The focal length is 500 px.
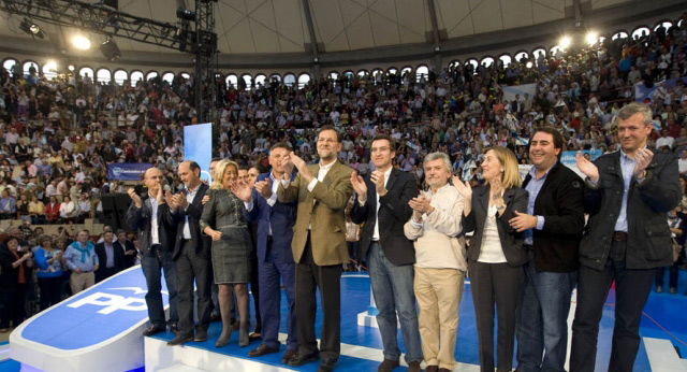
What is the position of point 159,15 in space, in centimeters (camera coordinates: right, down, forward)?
(-880, -814, 2391)

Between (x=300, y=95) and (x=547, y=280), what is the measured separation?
853 inches

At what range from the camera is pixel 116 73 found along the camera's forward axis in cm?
2466

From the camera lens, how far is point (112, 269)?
9.54 metres

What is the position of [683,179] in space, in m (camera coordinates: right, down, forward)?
(5.79, -0.12, 8.52)

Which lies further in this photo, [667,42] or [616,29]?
[616,29]

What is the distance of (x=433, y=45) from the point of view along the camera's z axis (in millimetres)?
23609

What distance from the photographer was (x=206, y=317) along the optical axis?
211 inches

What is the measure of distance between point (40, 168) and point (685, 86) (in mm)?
18682

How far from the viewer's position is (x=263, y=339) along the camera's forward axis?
15.5 feet

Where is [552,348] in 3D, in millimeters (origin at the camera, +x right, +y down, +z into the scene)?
(1455, 1133, 3484)

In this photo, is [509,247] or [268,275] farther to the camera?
[268,275]

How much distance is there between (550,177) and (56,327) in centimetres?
589

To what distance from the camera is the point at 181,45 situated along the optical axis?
53.7 feet

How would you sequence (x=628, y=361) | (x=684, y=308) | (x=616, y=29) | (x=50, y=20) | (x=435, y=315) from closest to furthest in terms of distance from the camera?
1. (x=628, y=361)
2. (x=435, y=315)
3. (x=684, y=308)
4. (x=50, y=20)
5. (x=616, y=29)

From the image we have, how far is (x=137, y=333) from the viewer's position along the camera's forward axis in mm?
5699

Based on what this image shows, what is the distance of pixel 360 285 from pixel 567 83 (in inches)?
497

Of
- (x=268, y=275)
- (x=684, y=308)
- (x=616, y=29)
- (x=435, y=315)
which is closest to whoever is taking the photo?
(x=435, y=315)

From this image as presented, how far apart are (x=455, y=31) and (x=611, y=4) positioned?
6373 mm

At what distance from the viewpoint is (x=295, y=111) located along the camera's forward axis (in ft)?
75.5

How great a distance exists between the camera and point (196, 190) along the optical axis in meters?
5.45

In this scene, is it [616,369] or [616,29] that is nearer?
[616,369]

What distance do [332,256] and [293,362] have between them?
1010 mm
